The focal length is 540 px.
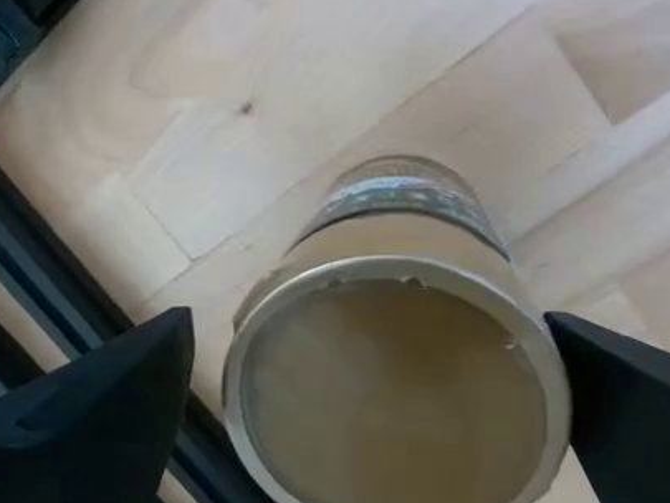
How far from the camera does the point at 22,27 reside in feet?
0.538

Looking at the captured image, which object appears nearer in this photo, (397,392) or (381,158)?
(397,392)

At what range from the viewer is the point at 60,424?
2.36 inches

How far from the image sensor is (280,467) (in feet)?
0.317

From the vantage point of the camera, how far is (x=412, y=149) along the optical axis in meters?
0.185

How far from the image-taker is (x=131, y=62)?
0.611 ft

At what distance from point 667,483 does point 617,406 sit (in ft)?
0.040

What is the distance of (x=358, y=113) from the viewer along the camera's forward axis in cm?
18.3

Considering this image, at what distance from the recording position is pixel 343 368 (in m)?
0.090

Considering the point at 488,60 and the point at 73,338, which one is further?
the point at 73,338

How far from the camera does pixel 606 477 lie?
0.288 ft

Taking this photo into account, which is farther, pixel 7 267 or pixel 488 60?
pixel 7 267

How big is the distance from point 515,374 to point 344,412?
0.029 metres

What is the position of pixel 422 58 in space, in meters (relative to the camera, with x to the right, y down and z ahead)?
(0.028, -0.063, 0.175)

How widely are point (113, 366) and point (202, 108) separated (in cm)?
13.3

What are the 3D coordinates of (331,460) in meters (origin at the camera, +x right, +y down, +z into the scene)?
(-0.001, 0.037, 0.095)

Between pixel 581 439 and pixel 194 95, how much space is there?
158mm

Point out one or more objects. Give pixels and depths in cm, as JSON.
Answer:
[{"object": "jar", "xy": [397, 373], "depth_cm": 8.9}, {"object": "tabletop", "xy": [265, 90], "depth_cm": 18.4}]
